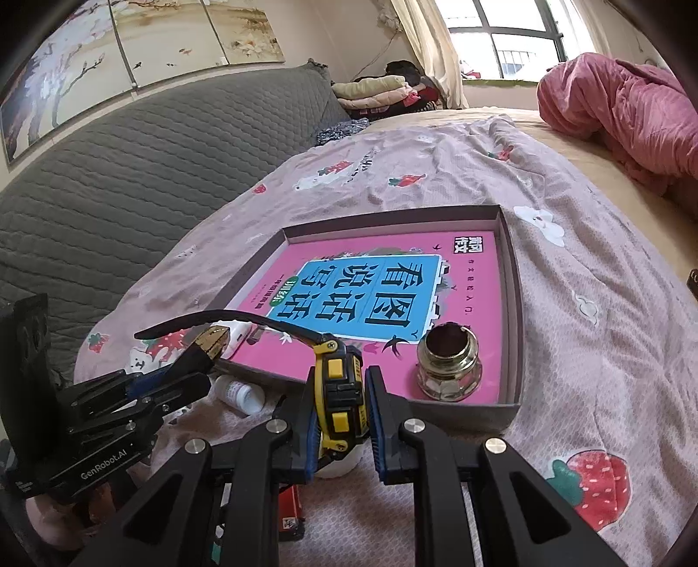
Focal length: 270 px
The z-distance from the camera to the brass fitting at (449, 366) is 5.3 in.
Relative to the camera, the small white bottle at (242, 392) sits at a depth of 7.6 in.
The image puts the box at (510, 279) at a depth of 7.1 in.
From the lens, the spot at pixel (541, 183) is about 12.1 in away.
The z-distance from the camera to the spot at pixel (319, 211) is 18.2 in.
